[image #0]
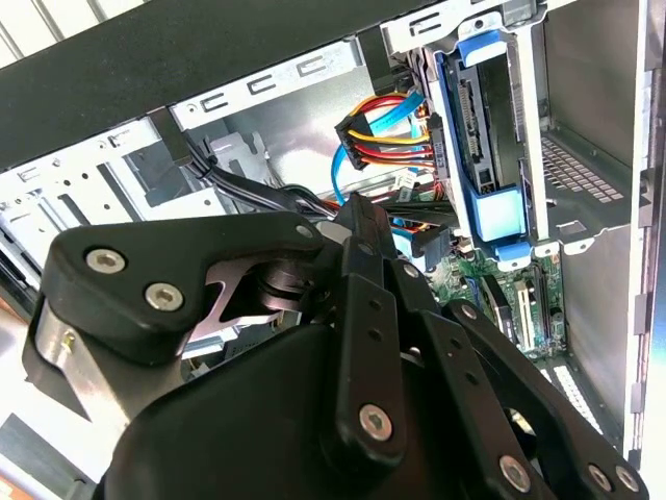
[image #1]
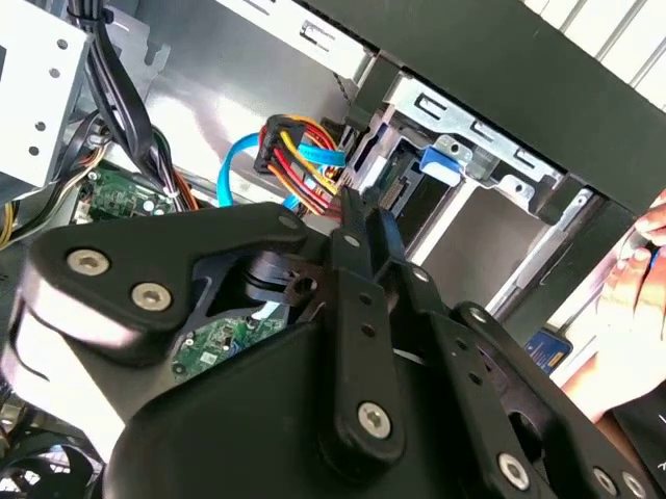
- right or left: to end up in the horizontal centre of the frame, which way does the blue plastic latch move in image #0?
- Left
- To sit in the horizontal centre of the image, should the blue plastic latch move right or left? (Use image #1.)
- Left
